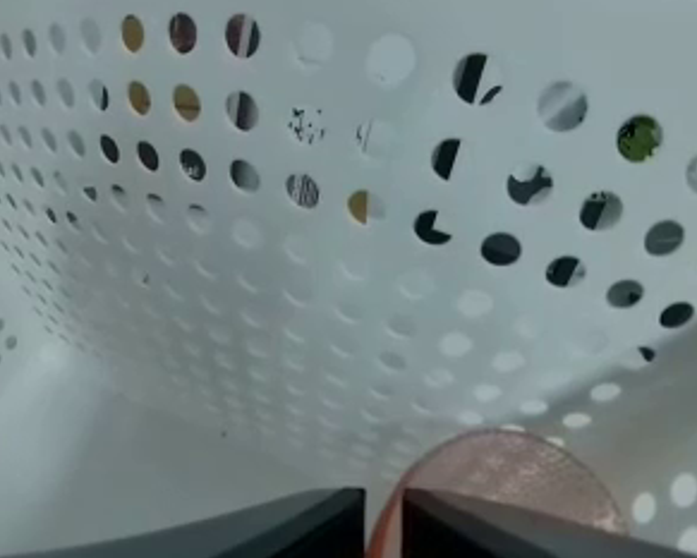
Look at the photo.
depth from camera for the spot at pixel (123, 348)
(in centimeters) approx. 15.9 centimeters
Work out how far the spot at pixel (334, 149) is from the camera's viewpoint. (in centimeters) approx. 7.5 centimeters
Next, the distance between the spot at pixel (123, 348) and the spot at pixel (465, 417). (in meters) approx. 0.158 meters
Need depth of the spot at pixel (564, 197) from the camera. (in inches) approx. 2.5 inches
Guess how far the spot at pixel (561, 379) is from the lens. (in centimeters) approx. 9.0 centimeters
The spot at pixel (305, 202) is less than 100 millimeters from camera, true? yes
